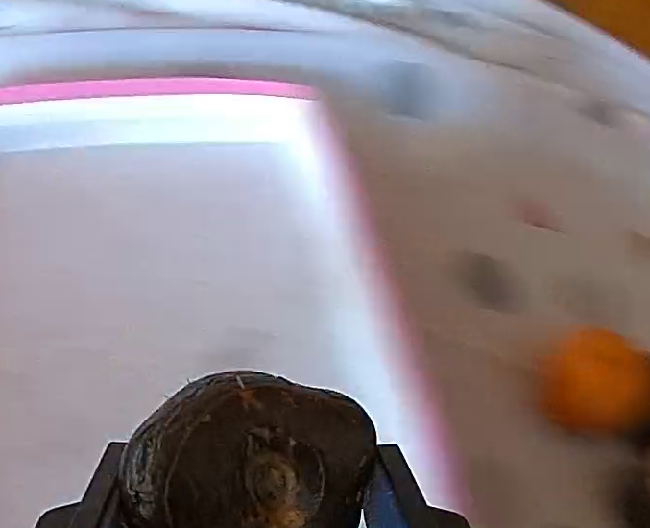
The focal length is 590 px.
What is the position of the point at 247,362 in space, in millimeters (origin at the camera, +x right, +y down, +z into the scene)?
(-25, 32, 191)

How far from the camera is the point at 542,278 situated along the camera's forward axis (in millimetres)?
260

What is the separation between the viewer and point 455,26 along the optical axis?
0.39 meters

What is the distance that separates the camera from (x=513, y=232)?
272mm

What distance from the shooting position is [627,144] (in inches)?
13.24

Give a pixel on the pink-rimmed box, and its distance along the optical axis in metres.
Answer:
(93, 95), 0.223 metres

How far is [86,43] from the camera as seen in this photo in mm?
265

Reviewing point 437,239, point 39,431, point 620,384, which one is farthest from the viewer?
point 437,239

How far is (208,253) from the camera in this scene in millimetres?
214

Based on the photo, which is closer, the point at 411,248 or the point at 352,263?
the point at 352,263

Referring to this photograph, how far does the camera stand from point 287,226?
0.23 metres

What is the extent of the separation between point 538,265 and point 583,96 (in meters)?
0.14

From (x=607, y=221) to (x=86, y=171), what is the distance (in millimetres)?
270

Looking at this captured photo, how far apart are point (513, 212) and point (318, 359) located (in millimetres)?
139

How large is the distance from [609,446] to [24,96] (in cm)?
27.9

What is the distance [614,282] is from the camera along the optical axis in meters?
0.28

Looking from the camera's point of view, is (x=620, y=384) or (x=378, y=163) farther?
(x=378, y=163)

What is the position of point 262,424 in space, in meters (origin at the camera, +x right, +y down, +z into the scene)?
(-0.010, 0.027, 0.096)
